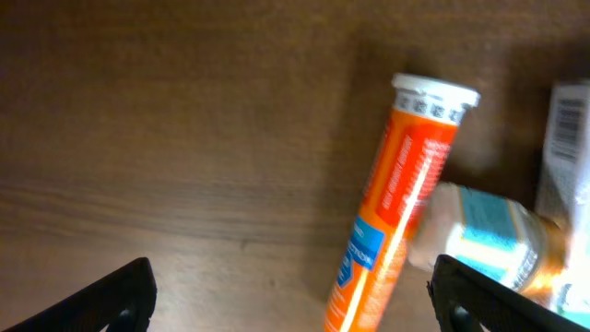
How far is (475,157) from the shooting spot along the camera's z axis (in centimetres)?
14.7

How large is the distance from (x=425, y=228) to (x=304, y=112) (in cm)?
7.7

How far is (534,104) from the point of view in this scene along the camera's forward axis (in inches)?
5.43

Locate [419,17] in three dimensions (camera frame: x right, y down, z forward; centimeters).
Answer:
(5.6, -6.7, 13.4)

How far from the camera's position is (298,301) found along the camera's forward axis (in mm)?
181

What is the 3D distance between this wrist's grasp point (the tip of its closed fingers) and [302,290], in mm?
93

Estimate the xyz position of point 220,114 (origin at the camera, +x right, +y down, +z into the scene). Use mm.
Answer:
(-40, -27, 157)

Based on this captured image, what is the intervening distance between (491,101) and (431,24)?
4.6 centimetres

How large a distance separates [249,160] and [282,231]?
0.144 feet

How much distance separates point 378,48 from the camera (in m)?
0.139

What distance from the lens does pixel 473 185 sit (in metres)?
0.151

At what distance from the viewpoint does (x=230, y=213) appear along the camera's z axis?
17.1 cm

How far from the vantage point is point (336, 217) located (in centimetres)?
16.4

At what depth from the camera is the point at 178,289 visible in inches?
7.45

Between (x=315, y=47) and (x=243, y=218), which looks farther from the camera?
(x=243, y=218)

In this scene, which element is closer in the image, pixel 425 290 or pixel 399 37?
pixel 399 37

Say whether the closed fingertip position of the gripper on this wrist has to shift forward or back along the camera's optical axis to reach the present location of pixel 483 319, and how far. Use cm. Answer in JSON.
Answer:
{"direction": "back", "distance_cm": 2.5}

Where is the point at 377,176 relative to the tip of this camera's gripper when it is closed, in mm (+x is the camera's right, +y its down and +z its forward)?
(36, -29, 34)

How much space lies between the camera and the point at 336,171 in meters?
0.157

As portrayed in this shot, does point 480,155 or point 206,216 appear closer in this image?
point 480,155

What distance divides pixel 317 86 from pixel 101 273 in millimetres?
182

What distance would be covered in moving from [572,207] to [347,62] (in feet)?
0.370

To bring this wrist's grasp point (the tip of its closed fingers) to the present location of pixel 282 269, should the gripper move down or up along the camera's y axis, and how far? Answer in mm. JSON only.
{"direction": "down", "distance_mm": 27}

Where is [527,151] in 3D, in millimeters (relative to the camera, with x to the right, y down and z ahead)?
(112, -7, 143)

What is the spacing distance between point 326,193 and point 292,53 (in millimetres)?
73
